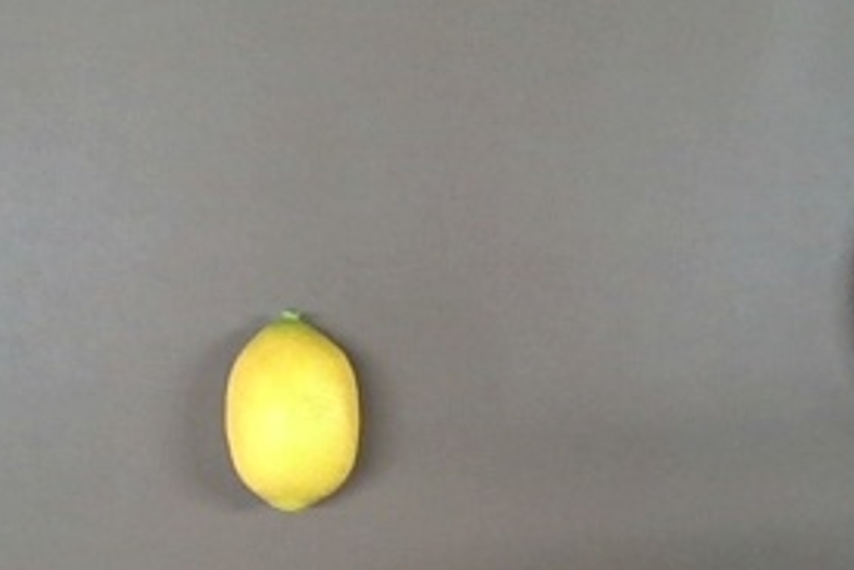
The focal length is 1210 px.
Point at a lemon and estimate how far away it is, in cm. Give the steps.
Location: (294, 394)
Opposite edges: (291, 313), (291, 509)
Size in pixels = 509 − 313 = 196 px
Actual size ≈ 9.3 cm
Depth = focal length × actual size / size in pixels = 1210 × 9.3 / 196 = 57.4 cm
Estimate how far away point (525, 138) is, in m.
0.604
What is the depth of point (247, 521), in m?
0.605
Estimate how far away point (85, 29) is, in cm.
58.9
